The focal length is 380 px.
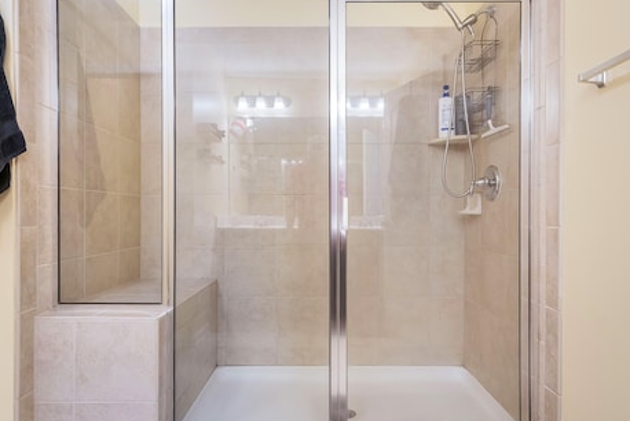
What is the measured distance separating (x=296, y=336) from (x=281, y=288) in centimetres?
30

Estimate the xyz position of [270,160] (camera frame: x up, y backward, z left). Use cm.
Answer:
(30, -229, 27)

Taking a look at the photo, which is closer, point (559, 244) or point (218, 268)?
point (559, 244)

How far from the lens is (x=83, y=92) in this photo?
5.76 feet

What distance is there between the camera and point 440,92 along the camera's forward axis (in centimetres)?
210

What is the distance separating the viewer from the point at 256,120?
7.51 feet

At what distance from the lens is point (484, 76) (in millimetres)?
1920

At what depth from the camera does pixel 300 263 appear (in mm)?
2291

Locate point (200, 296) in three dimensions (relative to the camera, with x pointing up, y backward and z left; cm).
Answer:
(-45, -199, 60)

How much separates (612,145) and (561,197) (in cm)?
29

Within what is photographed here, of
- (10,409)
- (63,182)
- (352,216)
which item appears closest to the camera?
(10,409)

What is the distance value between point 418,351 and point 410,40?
5.63 feet

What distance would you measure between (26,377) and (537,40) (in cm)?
238

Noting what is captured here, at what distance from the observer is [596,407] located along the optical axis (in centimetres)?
122

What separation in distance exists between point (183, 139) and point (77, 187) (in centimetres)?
51

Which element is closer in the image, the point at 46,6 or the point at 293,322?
the point at 46,6

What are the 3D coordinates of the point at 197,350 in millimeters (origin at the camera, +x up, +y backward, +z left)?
(-713, -1946, 600)

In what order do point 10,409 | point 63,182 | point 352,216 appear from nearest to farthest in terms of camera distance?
point 10,409 → point 63,182 → point 352,216

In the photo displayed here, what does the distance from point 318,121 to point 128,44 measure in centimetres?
107

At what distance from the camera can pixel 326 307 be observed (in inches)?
87.1

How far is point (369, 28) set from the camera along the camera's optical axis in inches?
75.5

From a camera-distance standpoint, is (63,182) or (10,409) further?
(63,182)

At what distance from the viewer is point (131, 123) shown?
1966mm
